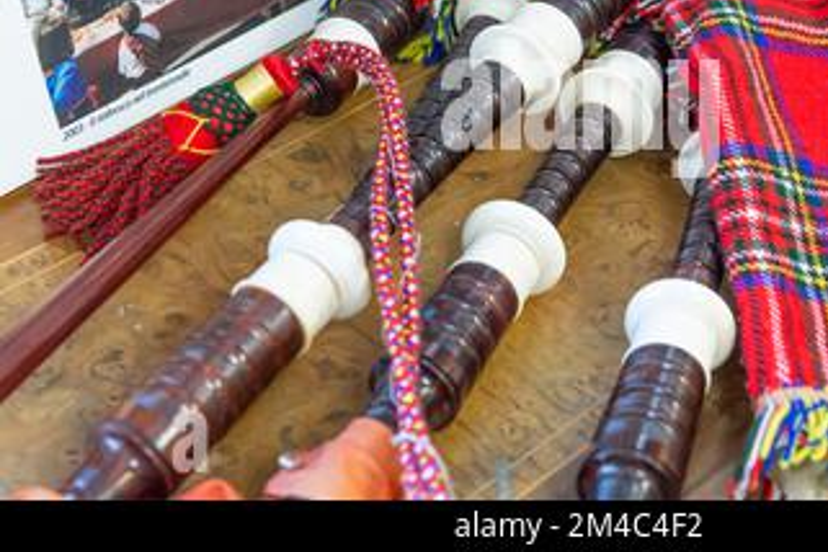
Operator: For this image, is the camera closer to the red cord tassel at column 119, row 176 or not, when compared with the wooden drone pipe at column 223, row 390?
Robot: No.
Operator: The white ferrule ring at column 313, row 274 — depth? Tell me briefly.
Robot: It's about 1092 millimeters away.
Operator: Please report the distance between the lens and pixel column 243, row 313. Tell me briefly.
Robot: Close to 1062 millimeters.
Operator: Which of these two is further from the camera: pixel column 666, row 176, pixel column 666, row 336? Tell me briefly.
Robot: It's pixel column 666, row 176.
